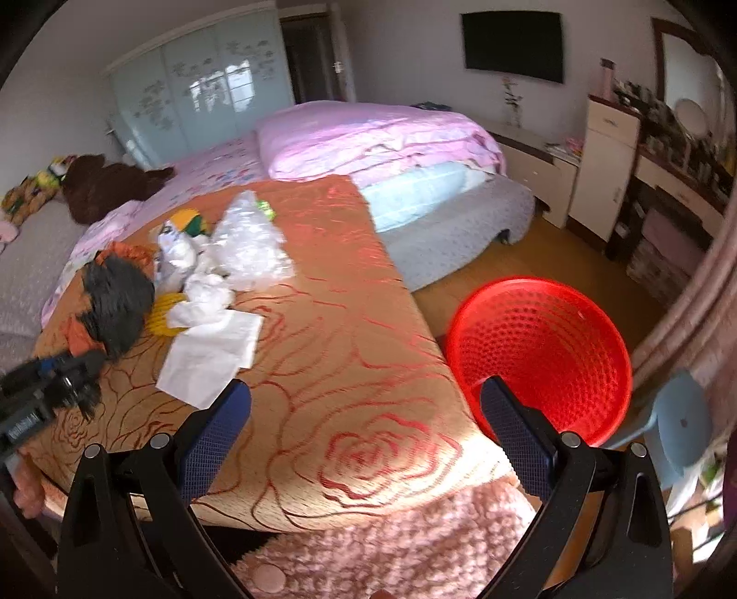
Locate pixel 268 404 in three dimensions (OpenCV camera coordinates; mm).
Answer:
(-65, 67, 174)

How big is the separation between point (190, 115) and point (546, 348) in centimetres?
401.9

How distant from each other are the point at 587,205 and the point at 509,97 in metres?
0.898

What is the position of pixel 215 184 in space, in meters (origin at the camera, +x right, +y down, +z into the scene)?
(-0.621, -0.492, 0.979)

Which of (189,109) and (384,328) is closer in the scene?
(384,328)

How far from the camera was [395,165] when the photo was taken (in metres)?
0.838

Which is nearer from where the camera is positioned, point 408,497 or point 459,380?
point 408,497

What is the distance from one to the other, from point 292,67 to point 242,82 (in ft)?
2.302

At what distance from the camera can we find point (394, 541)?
0.132 m

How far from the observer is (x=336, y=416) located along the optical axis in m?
0.165

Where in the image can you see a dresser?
(613, 171)

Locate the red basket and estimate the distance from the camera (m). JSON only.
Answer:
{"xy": [544, 350], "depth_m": 0.328}

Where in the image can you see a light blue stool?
(682, 423)

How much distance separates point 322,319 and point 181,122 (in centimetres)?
390.5

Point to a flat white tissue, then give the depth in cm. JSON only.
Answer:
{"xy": [211, 350], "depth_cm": 18.0}

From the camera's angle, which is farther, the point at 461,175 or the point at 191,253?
the point at 461,175

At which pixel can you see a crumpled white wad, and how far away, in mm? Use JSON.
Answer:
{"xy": [202, 295], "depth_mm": 189}

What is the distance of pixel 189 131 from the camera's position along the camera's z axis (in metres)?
2.570

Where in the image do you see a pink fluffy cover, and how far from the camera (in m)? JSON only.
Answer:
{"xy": [415, 544], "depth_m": 0.131}

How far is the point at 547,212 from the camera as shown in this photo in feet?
4.390

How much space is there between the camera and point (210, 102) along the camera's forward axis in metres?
2.458

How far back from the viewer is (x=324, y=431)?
0.159 meters

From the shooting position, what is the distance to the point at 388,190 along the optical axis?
0.854 metres
